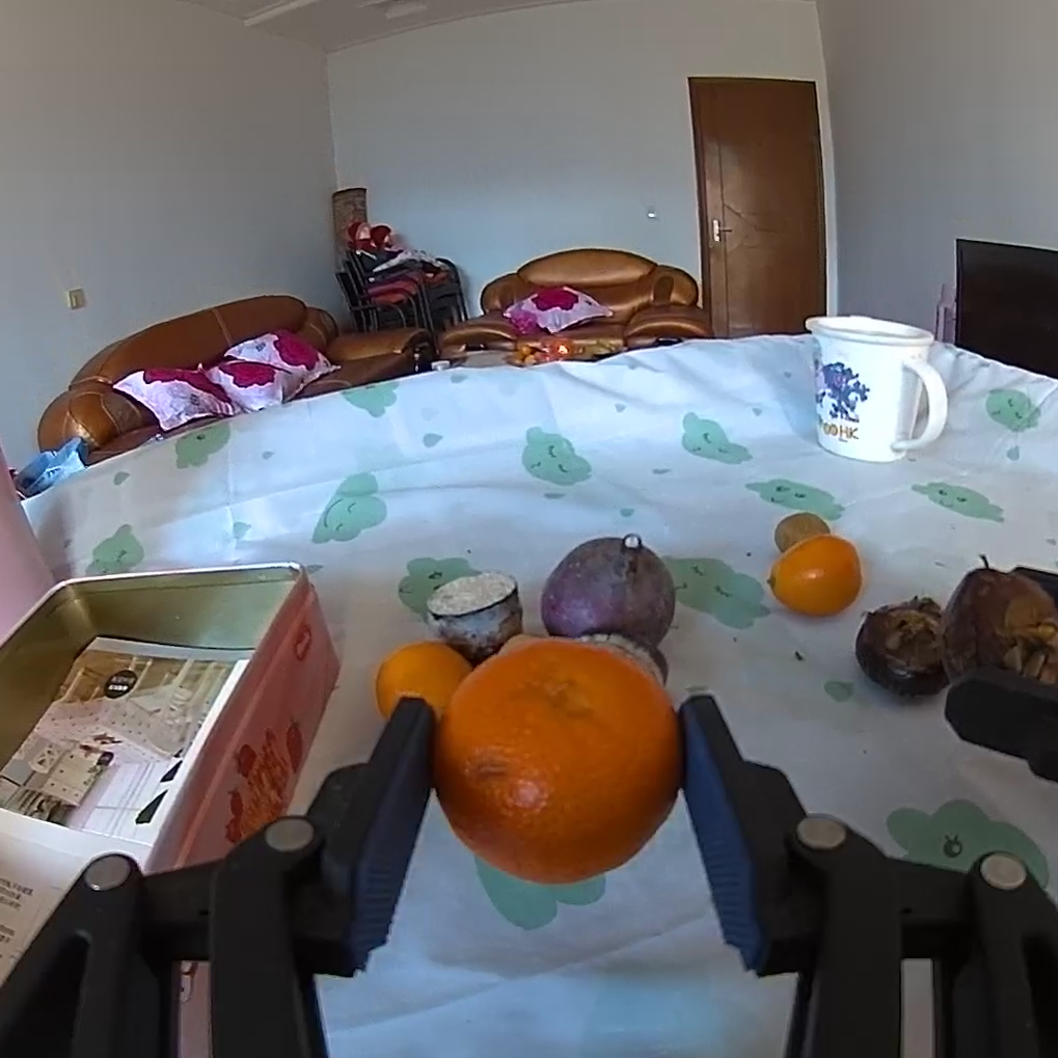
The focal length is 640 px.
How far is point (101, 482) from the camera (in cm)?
37.5
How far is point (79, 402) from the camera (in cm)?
191.9
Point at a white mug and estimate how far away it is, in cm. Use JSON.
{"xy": [875, 368], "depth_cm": 38.5}
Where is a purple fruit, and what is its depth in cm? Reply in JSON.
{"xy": [611, 584], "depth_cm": 22.3}
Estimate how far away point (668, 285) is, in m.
3.61
